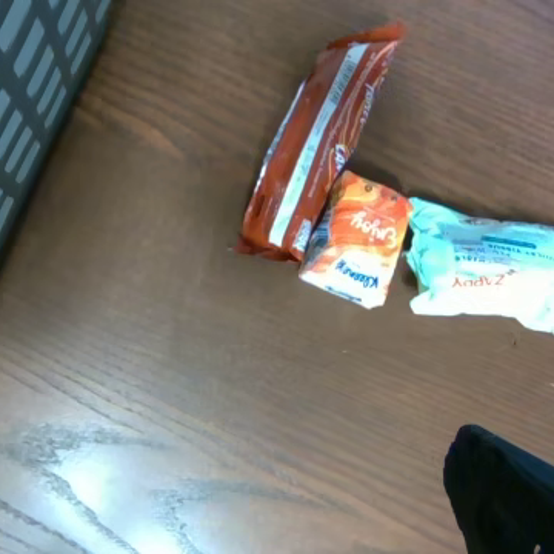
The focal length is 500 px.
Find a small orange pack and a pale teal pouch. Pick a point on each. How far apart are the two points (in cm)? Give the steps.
Small orange pack: at (359, 239), depth ≈ 30.5 cm
Pale teal pouch: at (496, 270), depth ≈ 30.0 cm
Offset in the image plane ≈ 8.4 cm
Depth offset = 30.5 − 30.0 = 0.5 cm
Total distance = √(offset in the image plane² + depth offset²) = √(8.4² + 0.5²) = 8.4 cm
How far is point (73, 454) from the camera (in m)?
0.32
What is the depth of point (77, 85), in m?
0.32
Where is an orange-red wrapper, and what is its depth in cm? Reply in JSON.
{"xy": [314, 146], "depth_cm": 31.1}
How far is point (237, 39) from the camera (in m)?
0.35
